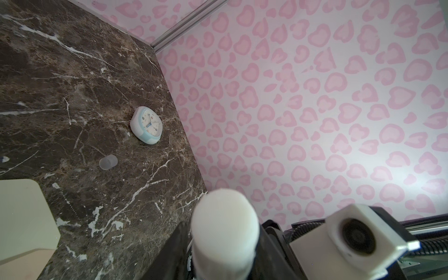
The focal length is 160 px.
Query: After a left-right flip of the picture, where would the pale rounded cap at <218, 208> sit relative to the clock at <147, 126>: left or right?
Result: Left
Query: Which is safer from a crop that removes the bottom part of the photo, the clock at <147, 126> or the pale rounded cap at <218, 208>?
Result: The clock
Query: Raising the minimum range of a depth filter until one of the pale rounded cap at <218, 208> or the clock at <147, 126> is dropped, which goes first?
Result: The pale rounded cap
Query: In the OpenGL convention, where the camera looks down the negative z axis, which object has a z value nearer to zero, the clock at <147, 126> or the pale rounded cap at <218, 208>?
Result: The pale rounded cap
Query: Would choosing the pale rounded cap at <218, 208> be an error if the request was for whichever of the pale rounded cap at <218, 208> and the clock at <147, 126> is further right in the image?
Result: No
